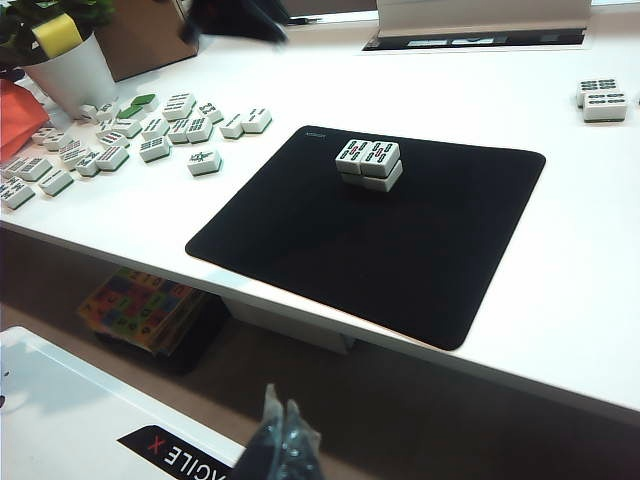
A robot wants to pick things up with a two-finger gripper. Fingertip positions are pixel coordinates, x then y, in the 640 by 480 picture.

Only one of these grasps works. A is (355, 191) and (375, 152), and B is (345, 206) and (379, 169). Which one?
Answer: A

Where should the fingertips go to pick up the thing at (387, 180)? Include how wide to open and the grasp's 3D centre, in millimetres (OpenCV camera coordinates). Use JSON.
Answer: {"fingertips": [[375, 193], [403, 155]], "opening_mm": 75, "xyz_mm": [79, -80, 560]}

